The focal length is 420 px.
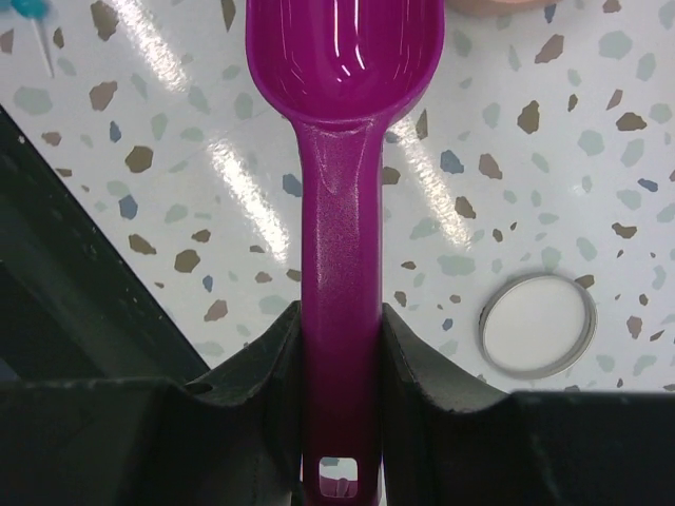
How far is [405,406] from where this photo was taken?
70 mm

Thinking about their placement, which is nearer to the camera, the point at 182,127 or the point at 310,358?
the point at 310,358

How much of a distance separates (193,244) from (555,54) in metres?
0.258

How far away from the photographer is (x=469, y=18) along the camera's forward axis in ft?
0.797

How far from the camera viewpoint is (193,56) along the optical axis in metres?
0.241

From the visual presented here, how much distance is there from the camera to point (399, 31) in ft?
0.433

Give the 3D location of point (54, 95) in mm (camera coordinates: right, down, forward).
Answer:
(-172, -97, 242)

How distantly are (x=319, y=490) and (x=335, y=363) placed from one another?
3.5 centimetres

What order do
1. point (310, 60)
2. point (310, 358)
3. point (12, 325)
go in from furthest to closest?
point (12, 325), point (310, 60), point (310, 358)

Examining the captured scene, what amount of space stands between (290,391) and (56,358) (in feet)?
0.927

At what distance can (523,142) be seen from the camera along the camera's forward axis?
268 millimetres

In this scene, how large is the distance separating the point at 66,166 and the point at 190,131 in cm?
8.0

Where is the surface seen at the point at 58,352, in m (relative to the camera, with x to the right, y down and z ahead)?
(-0.202, 0.066, 0.289)

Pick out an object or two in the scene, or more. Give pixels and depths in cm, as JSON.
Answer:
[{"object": "magenta plastic scoop", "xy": [340, 211], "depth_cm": 11.3}]

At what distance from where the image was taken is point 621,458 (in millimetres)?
30

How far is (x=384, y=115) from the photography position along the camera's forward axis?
115 mm

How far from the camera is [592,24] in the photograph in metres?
0.248

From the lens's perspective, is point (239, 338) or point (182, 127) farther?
point (239, 338)
